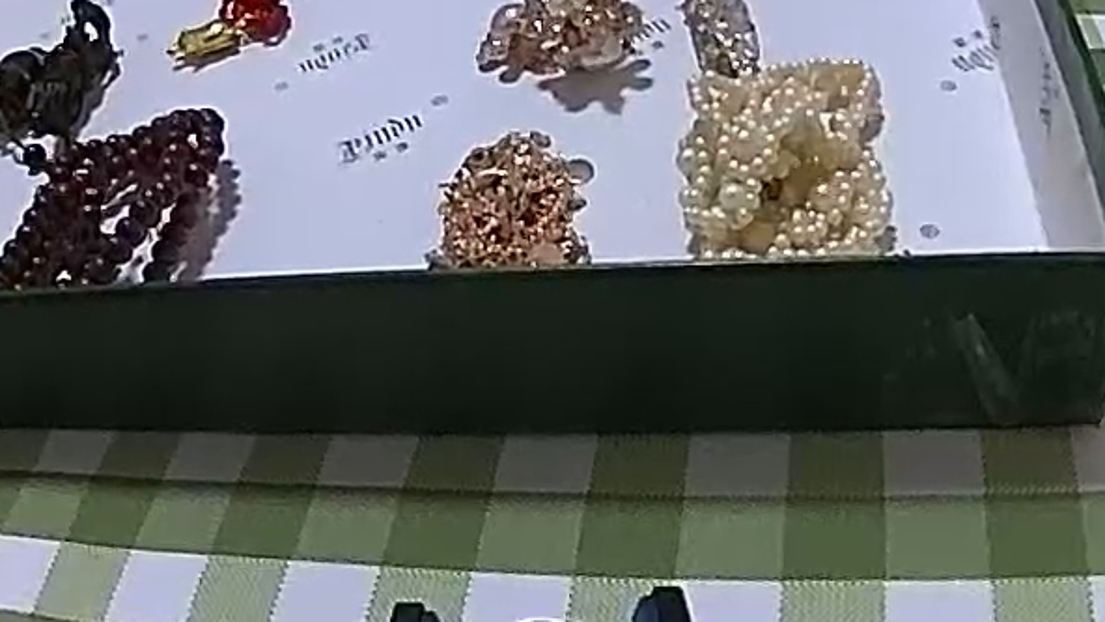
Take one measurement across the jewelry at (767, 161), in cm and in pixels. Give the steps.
Actual size: about 3.4 cm
Edge pixels: (678, 167), (876, 155)
Size in the image = sqrt((876 - 678)^2 + (167 - 155)^2) = 198 px
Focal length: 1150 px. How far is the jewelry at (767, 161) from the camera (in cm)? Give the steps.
Distance from the camera = focal length * actual size / size in the image = 1150 * 3.4 / 198 = 19.7 cm
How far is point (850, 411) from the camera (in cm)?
15.8
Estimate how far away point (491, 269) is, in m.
0.145
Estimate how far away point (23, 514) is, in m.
0.181
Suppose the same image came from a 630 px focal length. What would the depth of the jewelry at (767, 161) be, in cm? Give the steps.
Distance from the camera = focal length * actual size / size in the image = 630 * 3.4 / 198 = 10.8 cm
